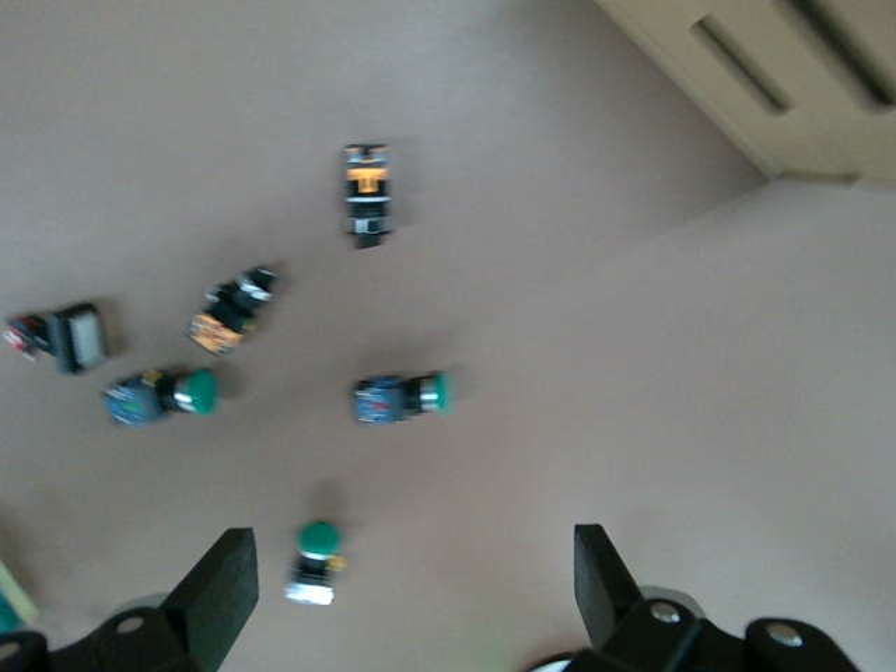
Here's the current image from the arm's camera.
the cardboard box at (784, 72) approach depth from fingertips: 18 cm
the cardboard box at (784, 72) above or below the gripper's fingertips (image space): above
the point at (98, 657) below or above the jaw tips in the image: below
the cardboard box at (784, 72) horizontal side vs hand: right
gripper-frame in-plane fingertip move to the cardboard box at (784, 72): 21 cm to the right / 20 cm up
